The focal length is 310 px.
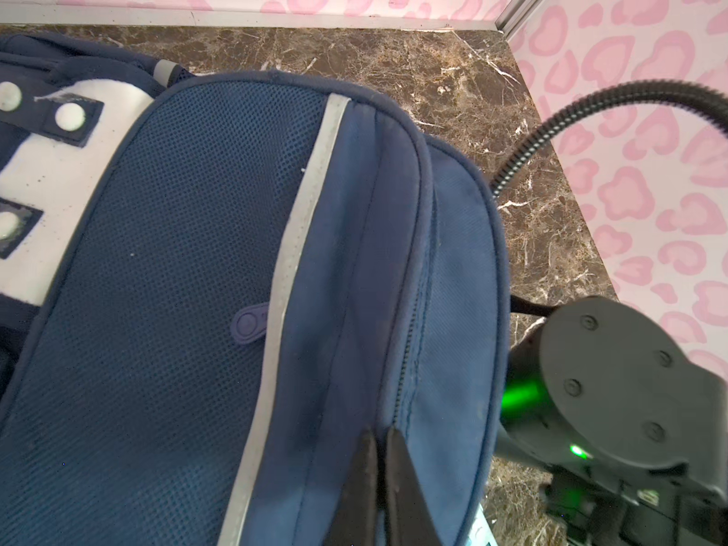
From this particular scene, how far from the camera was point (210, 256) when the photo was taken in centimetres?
12.8

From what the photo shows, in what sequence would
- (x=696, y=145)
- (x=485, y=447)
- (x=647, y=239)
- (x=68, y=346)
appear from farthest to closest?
(x=647, y=239), (x=696, y=145), (x=68, y=346), (x=485, y=447)

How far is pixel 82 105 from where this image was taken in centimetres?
17.2

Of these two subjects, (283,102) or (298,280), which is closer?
(298,280)

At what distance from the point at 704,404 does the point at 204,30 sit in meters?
0.486

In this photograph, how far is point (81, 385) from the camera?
121mm

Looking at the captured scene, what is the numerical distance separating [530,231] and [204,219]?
478 millimetres

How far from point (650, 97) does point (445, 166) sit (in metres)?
0.064

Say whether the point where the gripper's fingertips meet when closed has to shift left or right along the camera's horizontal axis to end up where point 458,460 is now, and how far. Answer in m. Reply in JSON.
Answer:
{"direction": "right", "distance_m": 0.026}

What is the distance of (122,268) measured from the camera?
132 millimetres

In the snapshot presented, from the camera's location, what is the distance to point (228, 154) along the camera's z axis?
13.9 cm

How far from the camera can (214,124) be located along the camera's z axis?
145mm

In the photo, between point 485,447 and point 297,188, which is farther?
point 297,188

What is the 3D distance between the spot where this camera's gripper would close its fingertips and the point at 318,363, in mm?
32

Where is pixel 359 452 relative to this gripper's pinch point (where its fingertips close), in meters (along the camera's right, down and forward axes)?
(-0.005, -0.006, -0.012)

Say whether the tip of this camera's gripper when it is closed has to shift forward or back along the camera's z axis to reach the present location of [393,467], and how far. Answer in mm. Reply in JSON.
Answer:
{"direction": "back", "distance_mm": 20}

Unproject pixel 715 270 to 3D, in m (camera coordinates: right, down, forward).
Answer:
(0.558, -0.004, 0.454)

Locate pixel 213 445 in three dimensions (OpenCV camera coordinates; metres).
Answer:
(-0.051, 0.054, 0.106)

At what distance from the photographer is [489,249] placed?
0.357 ft

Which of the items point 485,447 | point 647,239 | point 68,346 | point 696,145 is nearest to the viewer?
point 485,447

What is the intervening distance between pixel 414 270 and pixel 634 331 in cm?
9.4

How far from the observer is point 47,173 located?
6.51 inches

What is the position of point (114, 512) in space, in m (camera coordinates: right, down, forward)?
(-0.083, 0.074, 0.106)

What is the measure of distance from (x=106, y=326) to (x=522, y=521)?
458mm

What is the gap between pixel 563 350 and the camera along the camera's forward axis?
0.112m

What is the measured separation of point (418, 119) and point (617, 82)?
361mm

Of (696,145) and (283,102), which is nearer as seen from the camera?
(283,102)
